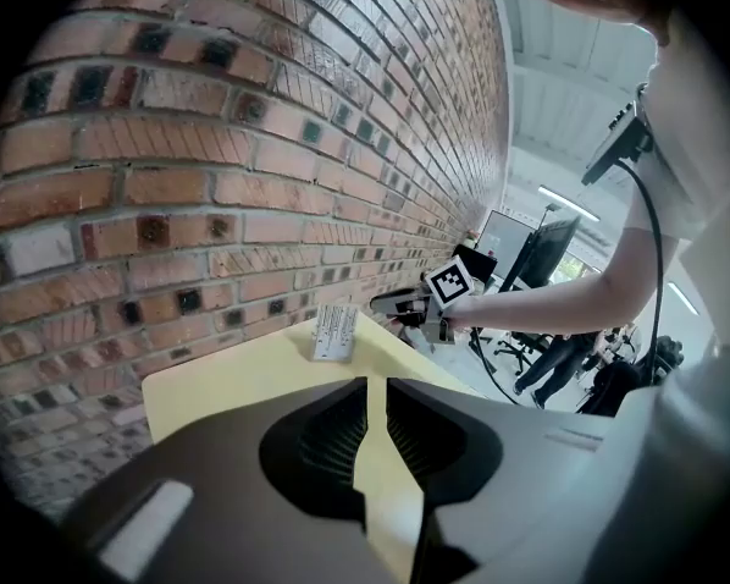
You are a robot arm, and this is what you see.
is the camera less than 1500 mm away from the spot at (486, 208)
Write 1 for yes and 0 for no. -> 0
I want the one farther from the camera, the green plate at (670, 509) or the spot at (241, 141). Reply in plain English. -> I can't spot any green plate.
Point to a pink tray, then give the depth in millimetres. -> I don't see any pink tray in this image.
